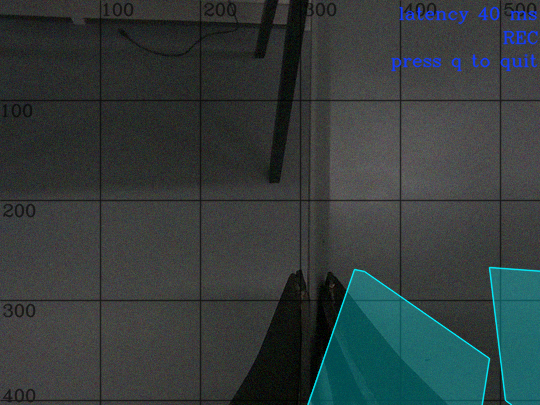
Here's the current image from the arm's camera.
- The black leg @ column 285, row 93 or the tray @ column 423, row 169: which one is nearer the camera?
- the tray
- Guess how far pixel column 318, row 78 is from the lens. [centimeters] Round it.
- about 12 cm
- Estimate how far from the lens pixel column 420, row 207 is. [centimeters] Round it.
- about 11 cm
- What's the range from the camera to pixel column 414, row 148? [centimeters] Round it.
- about 12 cm
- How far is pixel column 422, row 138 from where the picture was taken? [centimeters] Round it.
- about 12 cm
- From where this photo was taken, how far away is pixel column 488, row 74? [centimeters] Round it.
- about 12 cm
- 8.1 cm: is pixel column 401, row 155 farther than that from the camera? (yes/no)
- yes
